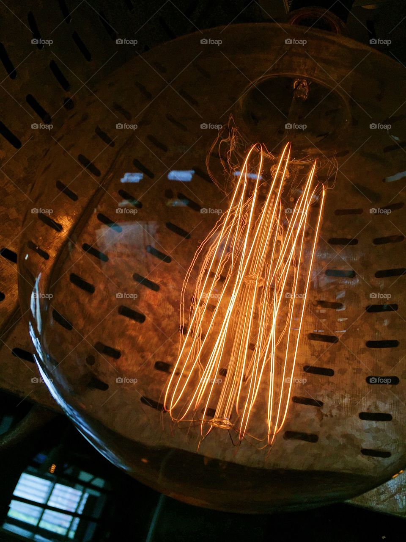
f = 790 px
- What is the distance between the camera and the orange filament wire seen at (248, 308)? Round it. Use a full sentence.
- From the viewpoint of this photo, the orange filament wire seen at (248, 308) is 0.27 m away.
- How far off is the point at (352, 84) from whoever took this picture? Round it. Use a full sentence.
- In camera coordinates, the point at (352, 84) has a depth of 0.24 m.
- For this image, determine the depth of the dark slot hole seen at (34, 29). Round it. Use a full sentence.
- The dark slot hole seen at (34, 29) lies at roughly 0.31 m from the camera.
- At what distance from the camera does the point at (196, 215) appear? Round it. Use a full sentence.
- The distance between the lens and the point at (196, 215) is 0.27 m.
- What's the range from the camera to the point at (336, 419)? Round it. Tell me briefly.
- The depth of the point at (336, 419) is 0.24 m.
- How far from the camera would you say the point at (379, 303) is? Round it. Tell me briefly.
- The point at (379, 303) sits 0.26 m from the camera.
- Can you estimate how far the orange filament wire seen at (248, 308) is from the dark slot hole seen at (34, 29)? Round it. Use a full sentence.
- The straight-line distance between the dark slot hole seen at (34, 29) and the orange filament wire seen at (248, 308) is 0.14 m.
